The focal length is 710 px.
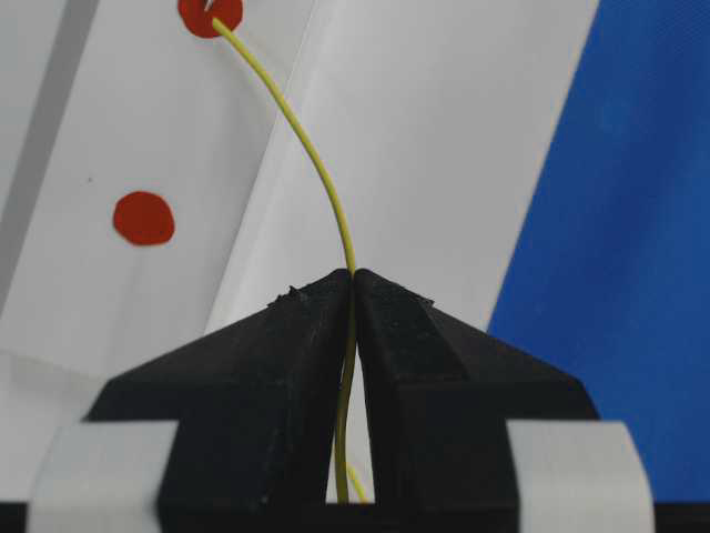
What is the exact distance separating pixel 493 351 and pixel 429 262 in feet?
0.45

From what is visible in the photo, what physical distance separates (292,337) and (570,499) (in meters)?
0.05

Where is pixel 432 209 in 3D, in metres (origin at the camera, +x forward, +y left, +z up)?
(0.227, -0.029, 0.017)

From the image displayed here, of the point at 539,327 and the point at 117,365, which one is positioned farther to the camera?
the point at 539,327

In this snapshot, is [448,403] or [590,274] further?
[590,274]

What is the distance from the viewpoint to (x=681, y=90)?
0.789ft

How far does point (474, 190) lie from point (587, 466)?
0.561 feet

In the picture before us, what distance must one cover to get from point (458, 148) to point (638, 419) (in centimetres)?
11.9

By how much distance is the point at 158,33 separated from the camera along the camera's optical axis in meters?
0.19

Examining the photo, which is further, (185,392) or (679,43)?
(679,43)

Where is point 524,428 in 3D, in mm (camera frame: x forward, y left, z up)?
(69, -18, -16)

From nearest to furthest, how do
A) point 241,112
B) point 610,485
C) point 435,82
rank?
point 610,485 → point 241,112 → point 435,82

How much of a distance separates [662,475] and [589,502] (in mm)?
224

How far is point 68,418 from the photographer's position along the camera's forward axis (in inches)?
8.54

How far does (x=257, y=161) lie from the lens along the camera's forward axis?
0.20 meters

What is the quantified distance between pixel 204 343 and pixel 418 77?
0.493ft

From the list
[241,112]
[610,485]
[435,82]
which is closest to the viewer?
[610,485]

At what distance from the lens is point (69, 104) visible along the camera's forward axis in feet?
0.63

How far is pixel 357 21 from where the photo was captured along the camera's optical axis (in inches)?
8.45

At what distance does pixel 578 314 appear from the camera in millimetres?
246

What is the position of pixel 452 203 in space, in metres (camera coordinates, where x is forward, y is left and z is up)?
(0.228, -0.035, 0.019)

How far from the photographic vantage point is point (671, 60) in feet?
0.78

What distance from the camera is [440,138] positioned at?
225 mm
